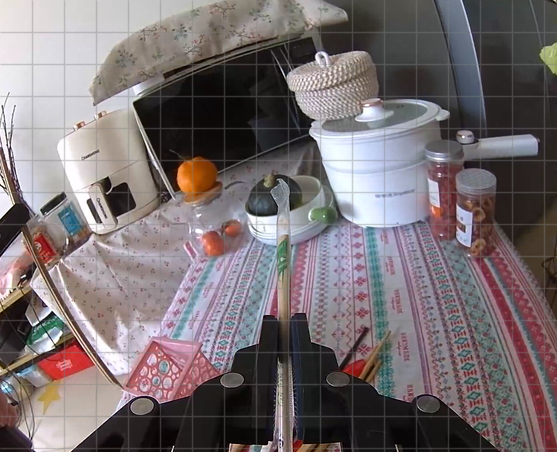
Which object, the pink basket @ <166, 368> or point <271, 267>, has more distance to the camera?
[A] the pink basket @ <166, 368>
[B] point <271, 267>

[B]

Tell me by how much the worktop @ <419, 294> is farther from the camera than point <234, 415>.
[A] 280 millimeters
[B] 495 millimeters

[A]

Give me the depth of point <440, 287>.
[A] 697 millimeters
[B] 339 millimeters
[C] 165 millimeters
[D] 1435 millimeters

[B]

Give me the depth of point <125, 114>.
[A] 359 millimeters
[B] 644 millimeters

[B]

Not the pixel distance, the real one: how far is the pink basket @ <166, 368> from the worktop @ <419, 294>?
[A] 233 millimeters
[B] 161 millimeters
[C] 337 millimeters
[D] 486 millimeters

[C]

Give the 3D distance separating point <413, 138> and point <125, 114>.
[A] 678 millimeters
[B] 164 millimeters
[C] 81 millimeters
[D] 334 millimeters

[A]

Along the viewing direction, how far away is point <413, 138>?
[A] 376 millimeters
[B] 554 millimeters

[A]

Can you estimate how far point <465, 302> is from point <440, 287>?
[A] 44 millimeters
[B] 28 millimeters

[A]

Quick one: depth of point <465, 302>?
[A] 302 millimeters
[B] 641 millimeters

[A]

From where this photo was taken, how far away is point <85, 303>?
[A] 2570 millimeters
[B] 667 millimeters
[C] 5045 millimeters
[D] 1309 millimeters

[B]

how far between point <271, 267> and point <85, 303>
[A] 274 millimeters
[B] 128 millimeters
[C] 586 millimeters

[C]

